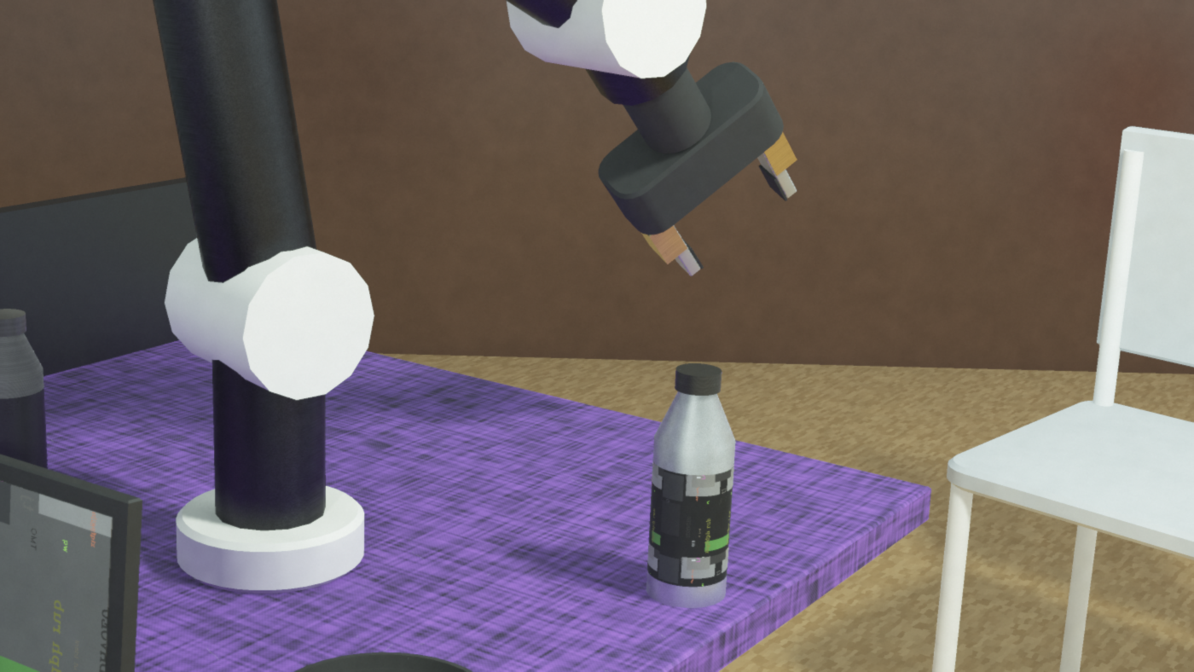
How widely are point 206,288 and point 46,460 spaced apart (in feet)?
0.860

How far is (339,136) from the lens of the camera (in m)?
3.983

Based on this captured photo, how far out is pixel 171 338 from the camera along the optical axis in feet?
5.470

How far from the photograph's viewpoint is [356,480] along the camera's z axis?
1.315 meters

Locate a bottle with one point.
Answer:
[691, 494]

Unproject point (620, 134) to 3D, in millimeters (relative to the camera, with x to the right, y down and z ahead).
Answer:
(56, -480, 4013)

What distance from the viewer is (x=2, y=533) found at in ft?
2.468

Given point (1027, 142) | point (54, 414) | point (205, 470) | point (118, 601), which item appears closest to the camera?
point (118, 601)

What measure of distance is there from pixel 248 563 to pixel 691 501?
29.0cm

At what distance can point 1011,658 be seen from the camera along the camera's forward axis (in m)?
2.629

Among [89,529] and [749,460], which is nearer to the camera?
[89,529]

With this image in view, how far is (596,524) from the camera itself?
4.093ft

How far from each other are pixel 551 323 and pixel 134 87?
1129mm

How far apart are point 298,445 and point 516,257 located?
2.981m

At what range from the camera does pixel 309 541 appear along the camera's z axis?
1.106 metres

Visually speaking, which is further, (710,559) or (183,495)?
(183,495)

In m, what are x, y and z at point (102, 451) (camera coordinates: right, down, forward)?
(-0.397, 0.093, 1.356)

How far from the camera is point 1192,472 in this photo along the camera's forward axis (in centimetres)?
211.6
